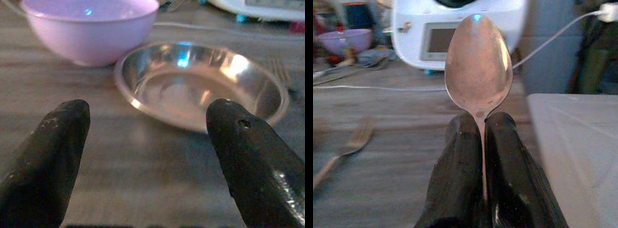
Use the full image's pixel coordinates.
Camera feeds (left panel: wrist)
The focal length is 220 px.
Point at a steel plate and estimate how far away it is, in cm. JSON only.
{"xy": [201, 83], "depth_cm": 23.5}
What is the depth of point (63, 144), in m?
0.07
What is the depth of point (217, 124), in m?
0.09
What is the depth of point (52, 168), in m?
0.06
